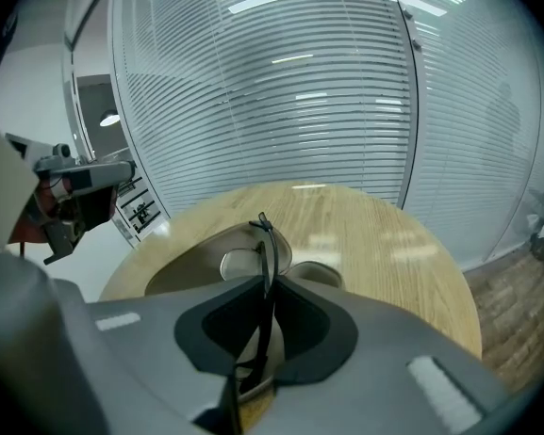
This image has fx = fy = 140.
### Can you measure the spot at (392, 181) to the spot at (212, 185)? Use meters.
0.699 m.

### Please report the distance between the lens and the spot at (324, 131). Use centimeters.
36.1 cm.

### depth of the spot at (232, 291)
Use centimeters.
7.8 cm.

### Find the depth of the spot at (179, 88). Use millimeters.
339 mm.

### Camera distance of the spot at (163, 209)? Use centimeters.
77.3 cm.

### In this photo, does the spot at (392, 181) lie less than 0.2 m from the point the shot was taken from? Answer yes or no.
No.

